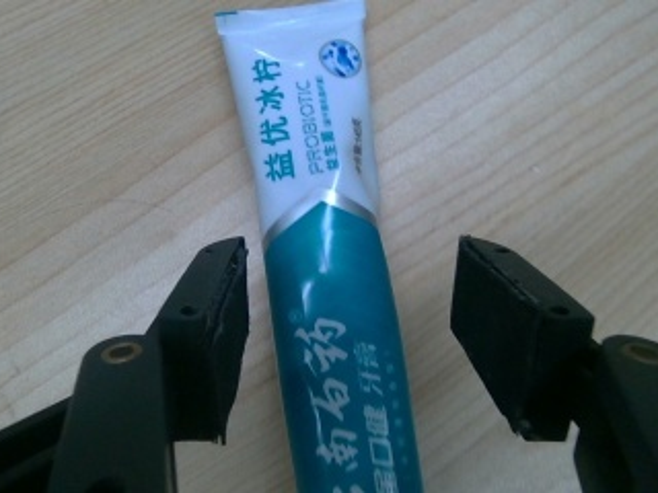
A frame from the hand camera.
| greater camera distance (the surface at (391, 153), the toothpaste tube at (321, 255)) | The surface at (391, 153) |
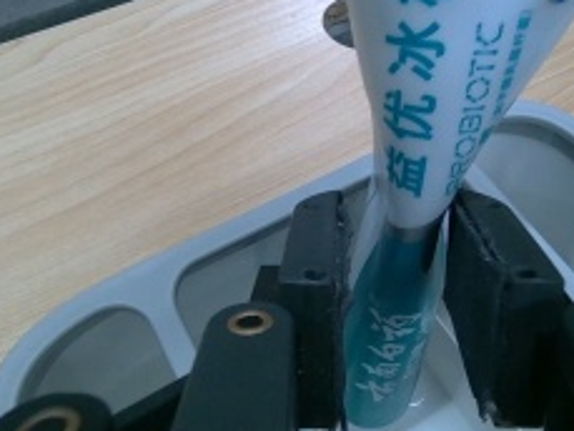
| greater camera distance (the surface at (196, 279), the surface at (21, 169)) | The surface at (21, 169) |
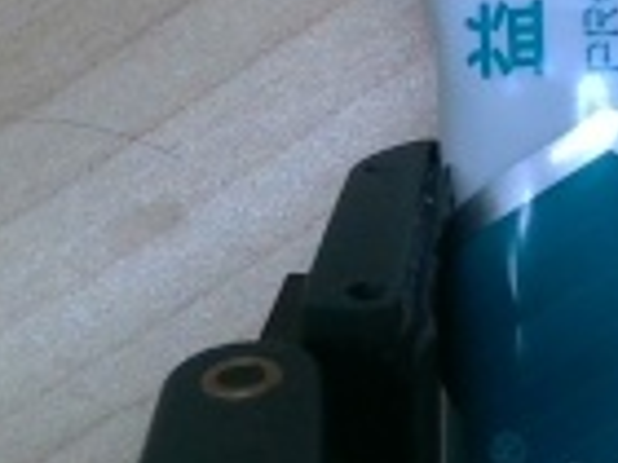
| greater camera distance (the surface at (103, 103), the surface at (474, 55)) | The surface at (103, 103) |
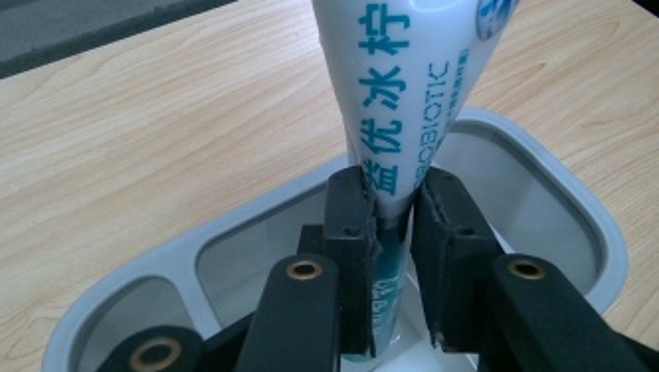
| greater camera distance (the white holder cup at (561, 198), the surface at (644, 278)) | The surface at (644, 278) |
